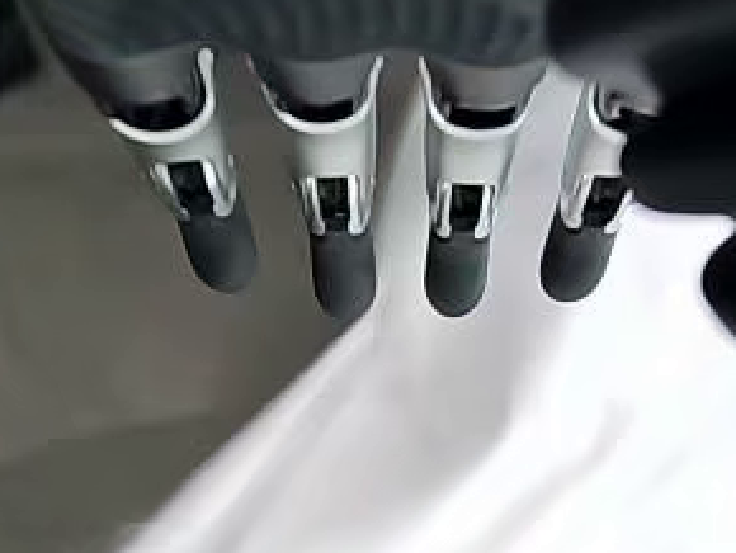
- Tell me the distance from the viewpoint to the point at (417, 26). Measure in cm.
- 7.7 centimeters.
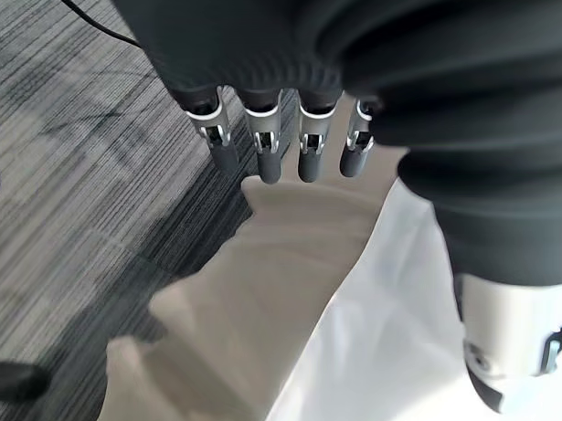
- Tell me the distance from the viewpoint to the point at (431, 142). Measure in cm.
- 5.8 centimeters.
